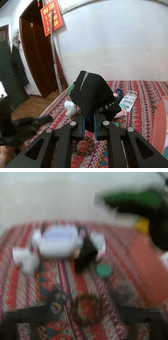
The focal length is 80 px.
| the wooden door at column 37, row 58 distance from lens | 1399 mm. |
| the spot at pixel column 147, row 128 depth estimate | 227 mm. |
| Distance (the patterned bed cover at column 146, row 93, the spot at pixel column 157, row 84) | 200 mm. |
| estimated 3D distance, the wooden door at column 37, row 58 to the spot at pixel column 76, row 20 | 1189 mm. |
